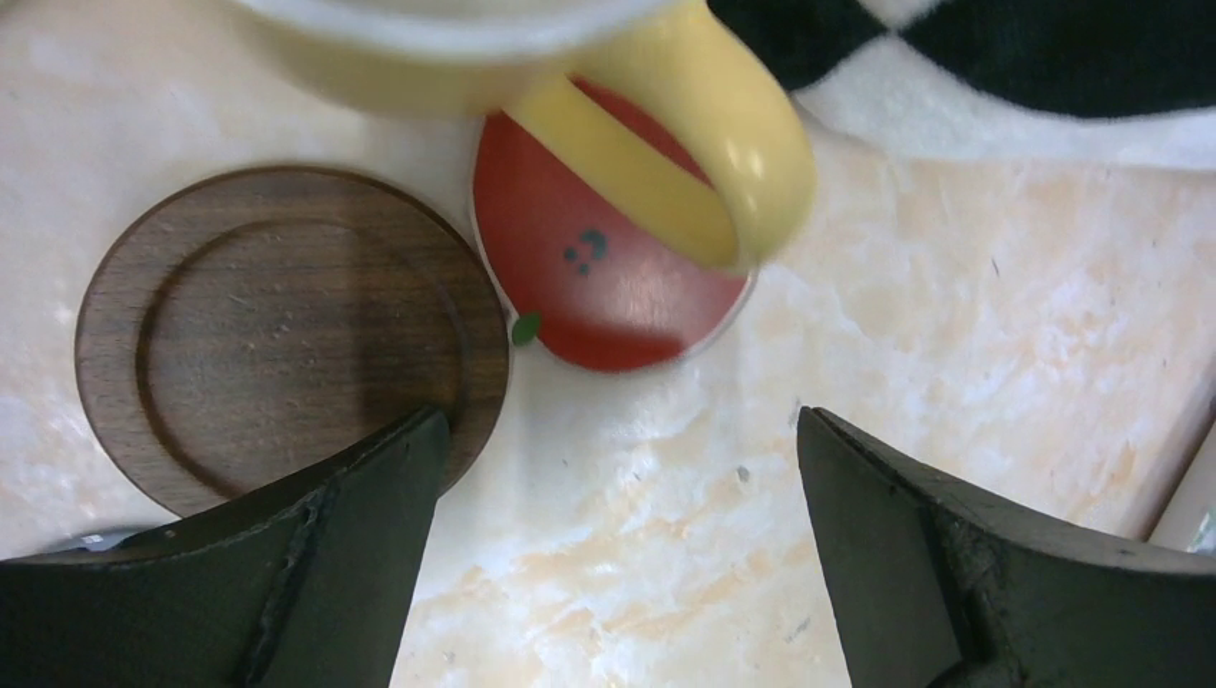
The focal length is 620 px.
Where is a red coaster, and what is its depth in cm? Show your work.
Location: (623, 307)
Edge pixels: (473, 203), (689, 350)
Size in the image = √((689 − 473)² + (350 − 203)²) = 261 px
Real size ≈ 7.2 cm
Depth = focal length × real size ÷ size in the image = 620 × 7.2 ÷ 261 = 17.1 cm
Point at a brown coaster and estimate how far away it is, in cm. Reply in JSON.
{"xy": [293, 311], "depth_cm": 14.1}
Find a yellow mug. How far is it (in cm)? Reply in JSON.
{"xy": [664, 63], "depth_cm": 6.9}
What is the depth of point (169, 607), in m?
0.060
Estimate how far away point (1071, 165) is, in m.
0.217
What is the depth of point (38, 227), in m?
0.125
